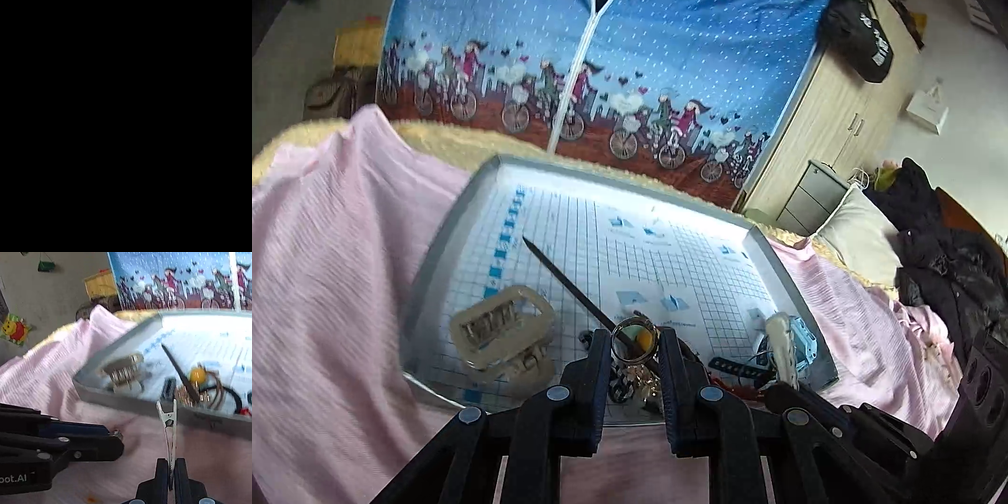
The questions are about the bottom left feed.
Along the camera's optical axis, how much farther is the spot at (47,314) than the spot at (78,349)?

Around 1.700 m

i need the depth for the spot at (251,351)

Around 0.240 m

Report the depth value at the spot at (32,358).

Around 0.391 m

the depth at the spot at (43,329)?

Around 2.106 m

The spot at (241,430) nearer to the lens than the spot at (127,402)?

Yes

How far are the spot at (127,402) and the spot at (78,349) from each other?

Around 0.241 m

